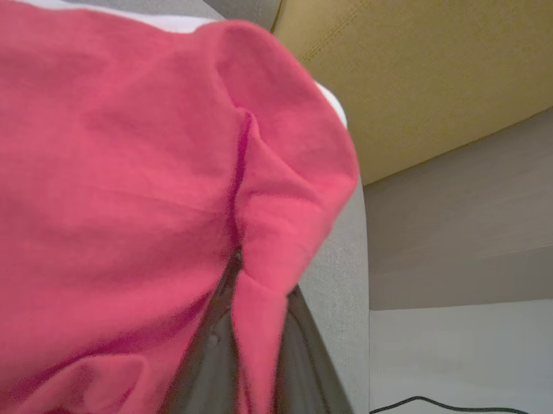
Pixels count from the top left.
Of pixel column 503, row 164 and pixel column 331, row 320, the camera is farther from pixel column 503, row 164.
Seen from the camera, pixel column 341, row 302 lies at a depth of ten inches.
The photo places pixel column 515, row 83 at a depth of fifteen inches.
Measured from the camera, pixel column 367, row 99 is sixteen inches away.
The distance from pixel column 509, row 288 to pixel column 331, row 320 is seventeen inches.
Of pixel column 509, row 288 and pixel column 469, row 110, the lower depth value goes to pixel column 469, row 110.
